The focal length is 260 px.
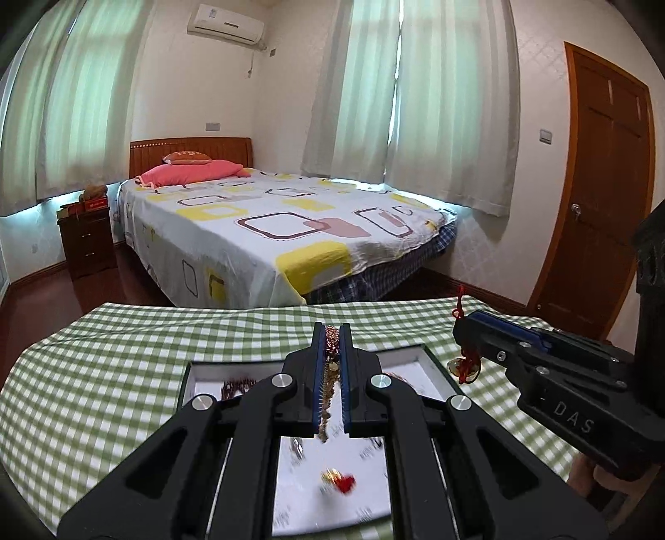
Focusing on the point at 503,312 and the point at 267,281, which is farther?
the point at 503,312

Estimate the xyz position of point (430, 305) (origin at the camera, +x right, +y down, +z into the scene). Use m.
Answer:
(0.229, 0.087, 0.563)

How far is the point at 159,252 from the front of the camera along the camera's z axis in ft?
2.90

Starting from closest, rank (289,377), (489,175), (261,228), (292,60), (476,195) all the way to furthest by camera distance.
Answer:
1. (289,377)
2. (261,228)
3. (489,175)
4. (476,195)
5. (292,60)

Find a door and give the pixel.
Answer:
(602, 187)

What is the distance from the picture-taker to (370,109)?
1.58 metres

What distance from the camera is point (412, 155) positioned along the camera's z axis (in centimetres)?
153.6

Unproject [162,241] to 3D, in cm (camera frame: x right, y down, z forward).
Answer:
(-65.4, -10.0, 82.5)

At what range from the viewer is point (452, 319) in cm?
51.4

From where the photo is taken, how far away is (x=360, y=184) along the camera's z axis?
184.7 cm

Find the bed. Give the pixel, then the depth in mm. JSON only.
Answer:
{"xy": [270, 232], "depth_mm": 643}

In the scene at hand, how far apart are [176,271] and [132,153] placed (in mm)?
1661

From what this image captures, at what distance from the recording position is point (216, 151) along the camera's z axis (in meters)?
2.21

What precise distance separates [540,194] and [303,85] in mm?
2147

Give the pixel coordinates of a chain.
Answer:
(331, 374)

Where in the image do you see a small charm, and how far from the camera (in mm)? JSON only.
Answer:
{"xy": [339, 482], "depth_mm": 180}

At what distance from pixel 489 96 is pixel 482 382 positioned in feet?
5.36

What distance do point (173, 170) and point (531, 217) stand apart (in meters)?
2.54

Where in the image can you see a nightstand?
(84, 241)

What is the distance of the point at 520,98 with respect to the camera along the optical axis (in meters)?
1.01

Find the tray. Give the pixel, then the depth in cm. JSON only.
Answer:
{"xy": [432, 361], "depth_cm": 32.8}

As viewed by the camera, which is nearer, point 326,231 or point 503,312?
point 326,231

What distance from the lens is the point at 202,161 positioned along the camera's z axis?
5.858 ft
